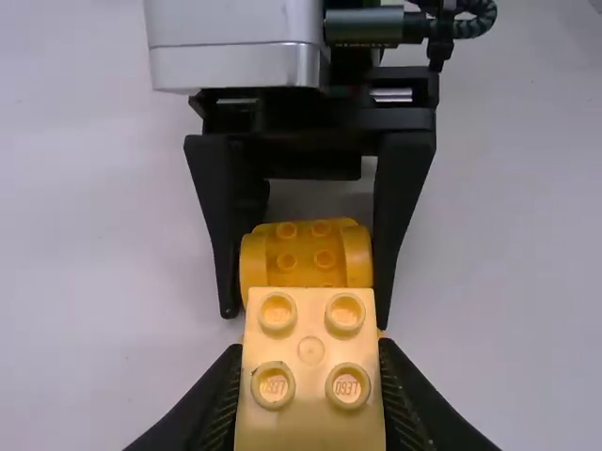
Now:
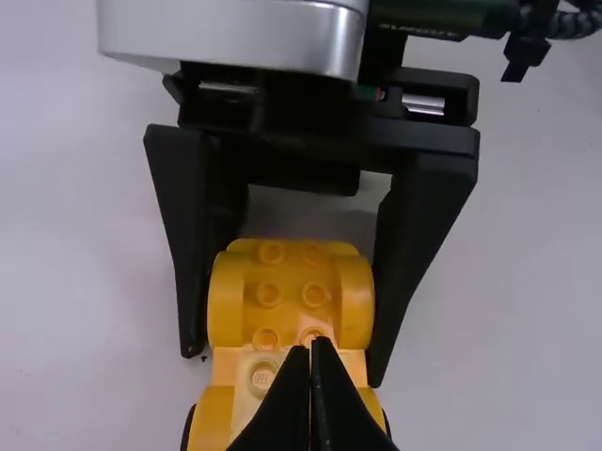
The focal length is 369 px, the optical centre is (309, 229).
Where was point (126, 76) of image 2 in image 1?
[161, 124]
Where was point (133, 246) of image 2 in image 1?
[192, 261]
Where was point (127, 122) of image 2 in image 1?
[169, 161]
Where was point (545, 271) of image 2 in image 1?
[549, 229]
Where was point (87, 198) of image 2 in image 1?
[149, 228]
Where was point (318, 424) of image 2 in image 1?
on the gripper
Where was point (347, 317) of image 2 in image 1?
moved
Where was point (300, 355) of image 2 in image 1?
on the gripper
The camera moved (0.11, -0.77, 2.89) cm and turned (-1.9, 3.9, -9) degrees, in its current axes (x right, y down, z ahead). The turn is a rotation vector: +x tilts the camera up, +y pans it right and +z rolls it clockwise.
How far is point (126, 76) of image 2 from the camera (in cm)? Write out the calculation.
In image 1: (161, 124)
Lens distortion: small
With the camera's turn undone = (161, 124) rotated by (1.9, -3.9, 9) degrees = (149, 83)
Disparity in x = 149 - 126 = 23 px
Pixels from centre = 149 - 309 = -160 px
Depth = (focal length * move right - pixels from centre * move ahead) / disparity = (369 * 0.11 - (-160) * 2.89) / 23 = (40.59 - (-462.4)) / 23 = 502.99 / 23 = 21.9 cm
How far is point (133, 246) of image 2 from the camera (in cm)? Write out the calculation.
In image 1: (192, 261)
Lens distortion: small
With the camera's turn undone = (192, 261) rotated by (1.9, -3.9, 9) degrees = (161, 228)
Disparity in x = 161 - 133 = 28 px
Pixels from centre = 161 - 309 = -148 px
Depth = (focal length * move right - pixels from centre * move ahead) / disparity = (369 * 0.11 - (-148) * 2.89) / 28 = (40.59 - (-427.72)) / 28 = 468.31 / 28 = 16.7 cm
